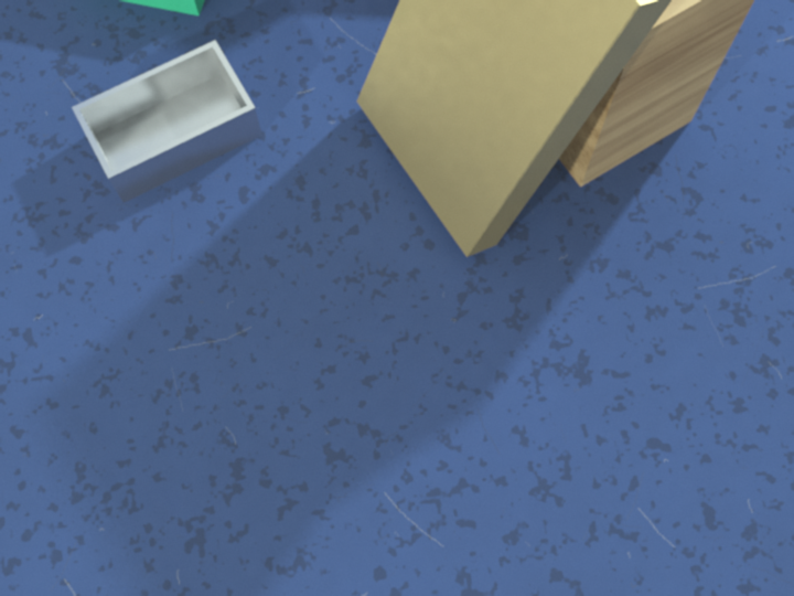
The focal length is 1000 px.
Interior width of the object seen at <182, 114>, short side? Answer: ~0.034 m.
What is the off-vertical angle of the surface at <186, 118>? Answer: ~90°.
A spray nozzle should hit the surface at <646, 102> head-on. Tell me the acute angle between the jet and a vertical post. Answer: ~90°.
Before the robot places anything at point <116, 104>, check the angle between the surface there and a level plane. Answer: ~90°.
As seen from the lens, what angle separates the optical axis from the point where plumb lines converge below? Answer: ~20°.
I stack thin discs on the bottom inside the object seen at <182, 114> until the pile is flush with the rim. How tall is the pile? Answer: ~0.021 m.
